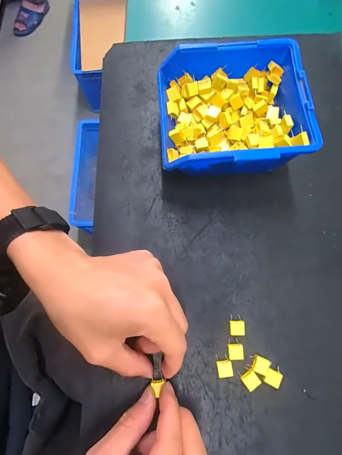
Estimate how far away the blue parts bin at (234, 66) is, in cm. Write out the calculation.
Edges: (159, 107), (314, 107)
True size ≈ 15.7 cm
Apparent size = 314 − 159 = 155 px
Focal length ≈ 240 px
Depth = focal length × true size / apparent size = 240 × 15.7 / 155 = 24.3 cm
